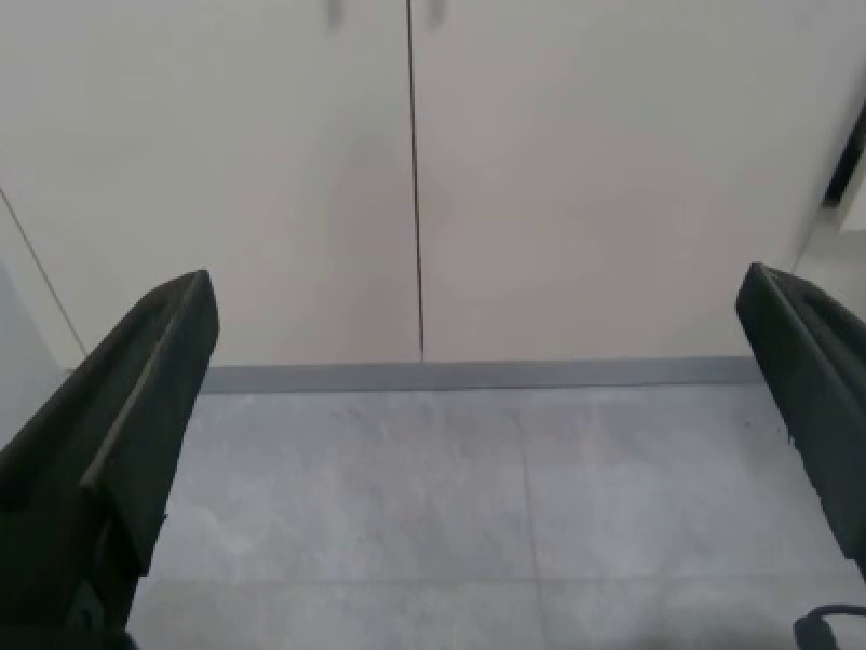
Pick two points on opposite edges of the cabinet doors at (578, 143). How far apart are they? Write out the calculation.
Real size ≈ 39.2 cm
Opposite edges: (417, 143), (841, 143)
Size in pixels = 841 - 417 = 424 px
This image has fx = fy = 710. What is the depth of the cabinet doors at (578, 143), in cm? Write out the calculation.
Depth = focal length · real size / size in pixels = 710 · 39.2 / 424 = 65.6 cm
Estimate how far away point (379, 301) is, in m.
0.797
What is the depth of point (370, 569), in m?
0.801
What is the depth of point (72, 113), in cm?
62.4
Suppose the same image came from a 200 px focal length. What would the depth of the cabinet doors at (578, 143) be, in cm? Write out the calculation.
Depth = focal length · real size / size in pixels = 200 · 39.2 / 424 = 18.5 cm
